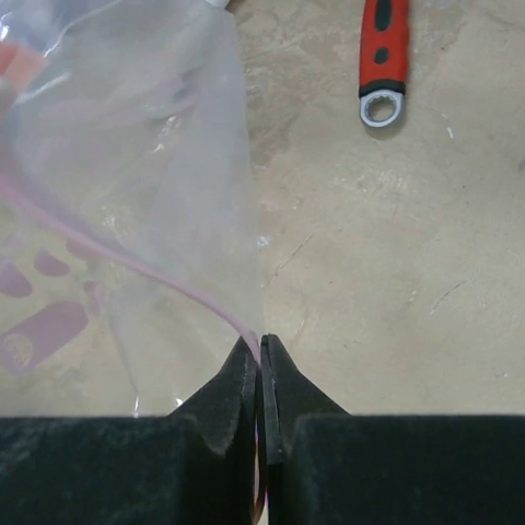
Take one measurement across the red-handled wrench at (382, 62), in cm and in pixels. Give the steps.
True size ≈ 3.5 cm
Edge pixels: (360, 62), (408, 64)
Apparent size = sqrt((408 - 360)^2 + (64 - 62)^2) = 48 px
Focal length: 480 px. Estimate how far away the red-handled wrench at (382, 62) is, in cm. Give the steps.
Distance from the camera = focal length * true size / apparent size = 480 * 3.5 / 48 = 35.0 cm
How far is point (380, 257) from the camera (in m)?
0.333
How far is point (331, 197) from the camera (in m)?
0.358
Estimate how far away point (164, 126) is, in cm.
43.0
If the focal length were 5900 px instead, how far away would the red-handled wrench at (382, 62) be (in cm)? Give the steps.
Distance from the camera = focal length * true size / apparent size = 5900 * 3.5 / 48 = 430.2 cm
